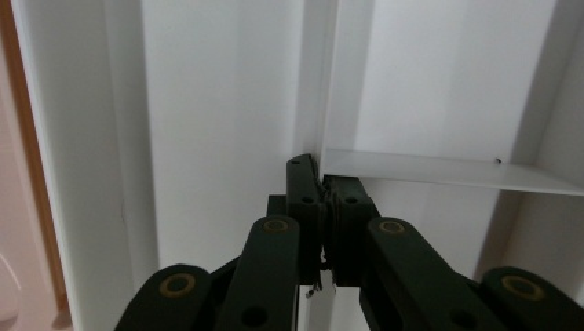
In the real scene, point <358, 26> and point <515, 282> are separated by 8.9 cm, point to point.
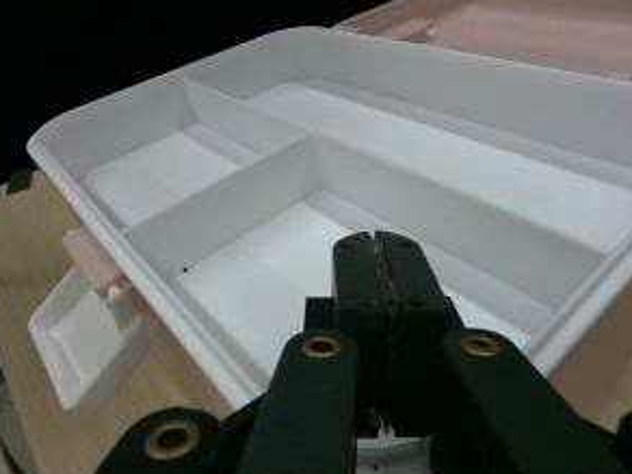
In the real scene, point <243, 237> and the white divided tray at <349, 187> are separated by 4.1 cm, point to point.
